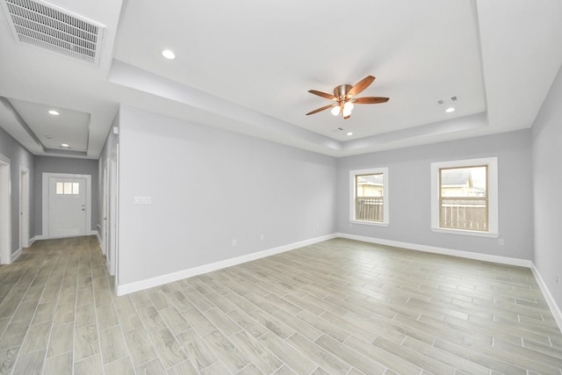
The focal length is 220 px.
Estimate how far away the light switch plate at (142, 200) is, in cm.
312.1
